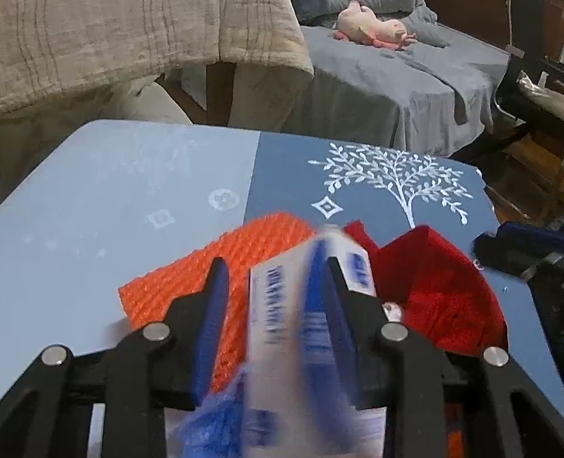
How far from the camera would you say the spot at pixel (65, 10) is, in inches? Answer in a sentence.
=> From the viewpoint of this photo, the spot at pixel (65, 10) is 14.6 inches away.
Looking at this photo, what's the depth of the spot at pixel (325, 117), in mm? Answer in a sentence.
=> The spot at pixel (325, 117) is at a depth of 998 millimetres.
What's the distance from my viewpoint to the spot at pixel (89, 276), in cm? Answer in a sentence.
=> The spot at pixel (89, 276) has a depth from the camera of 25.2 centimetres.
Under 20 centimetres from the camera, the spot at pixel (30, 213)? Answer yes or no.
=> No.
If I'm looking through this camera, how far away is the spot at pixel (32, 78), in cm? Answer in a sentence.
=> In camera coordinates, the spot at pixel (32, 78) has a depth of 40.5 centimetres.
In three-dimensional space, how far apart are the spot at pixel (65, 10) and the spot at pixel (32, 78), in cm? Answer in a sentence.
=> The distance of the spot at pixel (65, 10) from the spot at pixel (32, 78) is about 12.3 centimetres.
